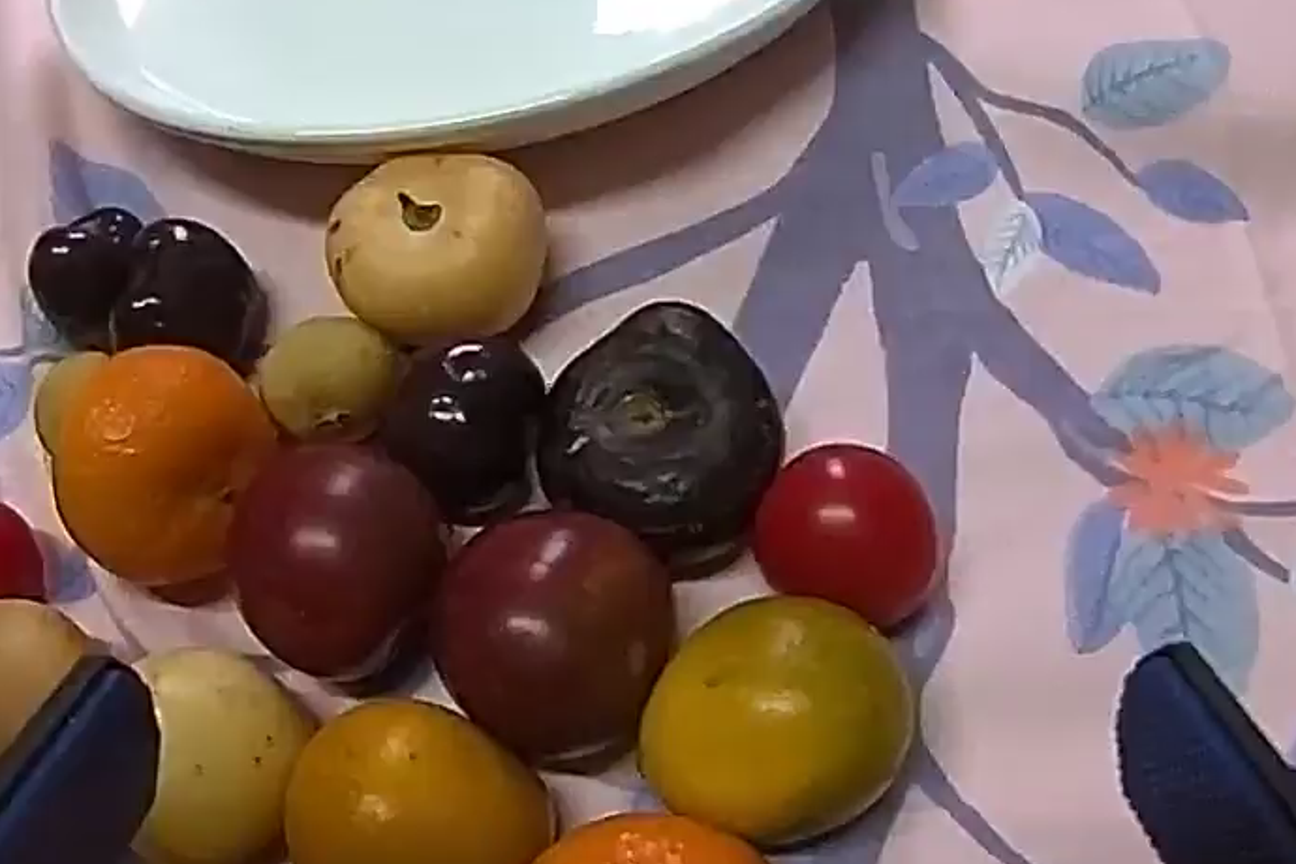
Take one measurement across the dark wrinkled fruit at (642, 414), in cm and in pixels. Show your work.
True span ≈ 4.3 cm
Endpoints: (565, 369), (766, 487)
Apparent span = √((766 - 565)² + (487 - 369)²) = 233 px
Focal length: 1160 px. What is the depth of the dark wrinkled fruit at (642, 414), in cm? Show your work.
Depth = focal length × true span / apparent span = 1160 × 4.3 / 233 = 21.4 cm
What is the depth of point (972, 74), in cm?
27.1
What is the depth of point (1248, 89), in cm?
25.4
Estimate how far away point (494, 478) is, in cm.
21.0
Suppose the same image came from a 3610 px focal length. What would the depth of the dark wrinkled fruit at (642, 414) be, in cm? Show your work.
Depth = focal length × true span / apparent span = 3610 × 4.3 / 233 = 66.6 cm
